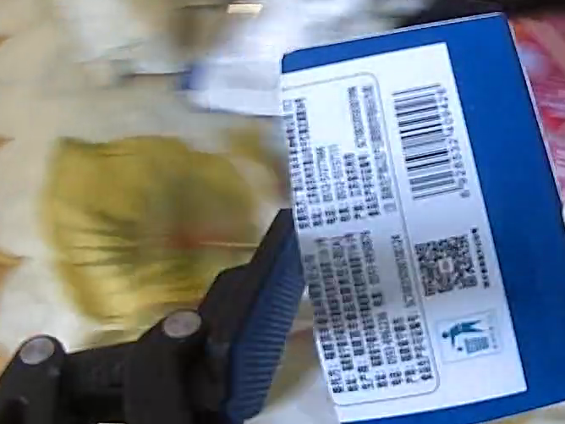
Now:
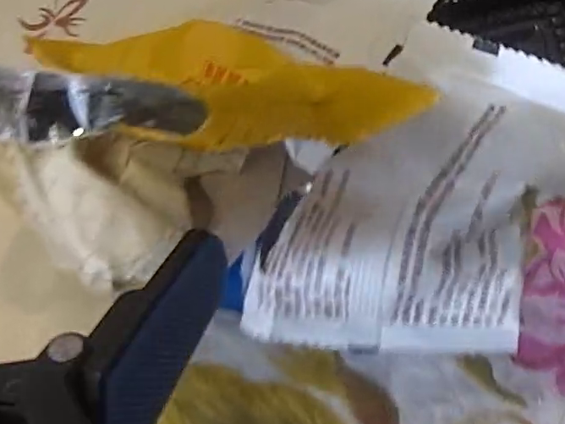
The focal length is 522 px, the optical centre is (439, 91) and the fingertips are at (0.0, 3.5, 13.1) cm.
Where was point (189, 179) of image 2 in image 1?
[185, 7]
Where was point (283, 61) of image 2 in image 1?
out of view
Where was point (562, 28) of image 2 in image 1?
out of view
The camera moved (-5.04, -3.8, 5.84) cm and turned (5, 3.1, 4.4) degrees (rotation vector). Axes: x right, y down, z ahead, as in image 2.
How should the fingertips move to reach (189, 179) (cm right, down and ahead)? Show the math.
Same point in image 1: (185, 7)
Lens distortion: too large to triangulate
Depth ≈ 15.8 cm
Right of the camera ≈ -8.3 cm
Down from the camera ≈ 2.9 cm
Offset = (right, down, depth) − fingertips = (-8.3, 2.9, 15.8) − (0.0, 3.5, 13.1) = (-8.3, -0.6, 2.7) cm
If I closed now, would that point be between the fingertips? no
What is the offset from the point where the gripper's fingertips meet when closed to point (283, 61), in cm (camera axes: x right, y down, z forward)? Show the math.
Same point in image 1: out of view, so can't triangulate
Depth ≈ 13.8 cm
Right of the camera = (x − centre x) × depth / focal length = (283 − 439) × 13.8 / 522 = -4.1 cm
Down from the camera = (y − centre y) × depth / focal length = (61 − 91) × 13.8 / 522 = -0.8 cm
Offset = (right, down, depth) − fingertips = (-4.1, -0.8, 13.8) − (0.0, 3.5, 13.1) = (-4.1, -4.3, 0.7) cm
If I closed now, would that point be between the fingertips? no
